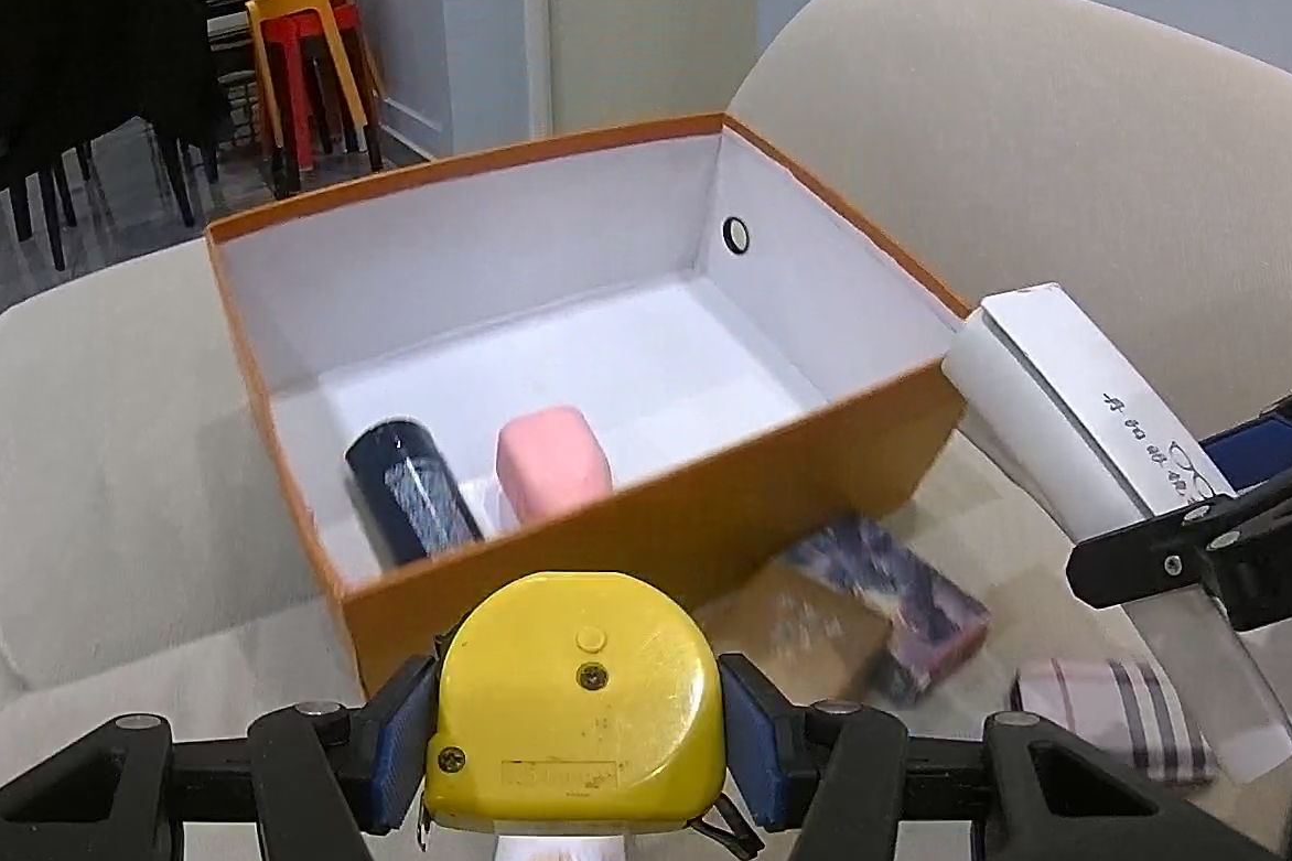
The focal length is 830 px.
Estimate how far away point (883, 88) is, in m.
0.504
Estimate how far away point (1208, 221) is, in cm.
32.2
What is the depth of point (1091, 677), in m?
0.284
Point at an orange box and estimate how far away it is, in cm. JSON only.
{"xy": [646, 536], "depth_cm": 27.4}
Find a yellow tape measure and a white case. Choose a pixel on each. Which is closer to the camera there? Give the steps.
Yellow tape measure: pixel (578, 707), depth ≈ 12.3 cm
White case: pixel (1088, 426), depth ≈ 18.1 cm
Comparison: 12.3 < 18.1
Closer to the camera: yellow tape measure
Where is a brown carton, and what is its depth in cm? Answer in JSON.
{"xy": [814, 641], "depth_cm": 27.9}
